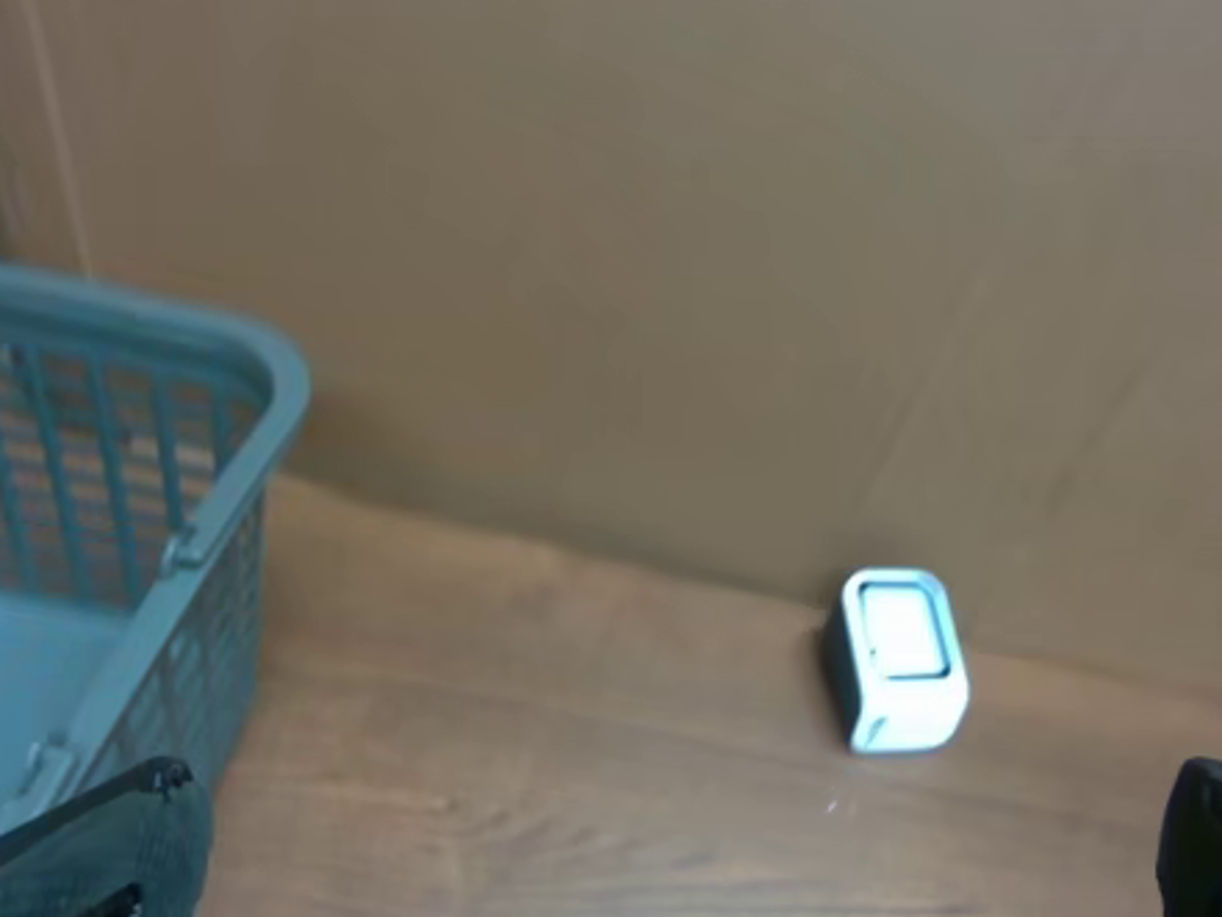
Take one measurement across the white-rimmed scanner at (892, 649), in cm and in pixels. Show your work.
Real size ≈ 14.3 cm
Edges: (880, 569), (908, 750)
Size in pixels = √((908 - 880)² + (750 - 569)²) = 183 px
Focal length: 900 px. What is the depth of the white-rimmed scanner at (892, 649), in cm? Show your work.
Depth = focal length · real size / size in pixels = 900 · 14.3 / 183 = 70.3 cm
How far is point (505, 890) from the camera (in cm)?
57.3
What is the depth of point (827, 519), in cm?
76.0
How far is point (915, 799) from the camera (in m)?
0.69
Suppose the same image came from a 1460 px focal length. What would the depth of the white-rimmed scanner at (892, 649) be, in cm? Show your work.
Depth = focal length · real size / size in pixels = 1460 · 14.3 / 183 = 114.1 cm
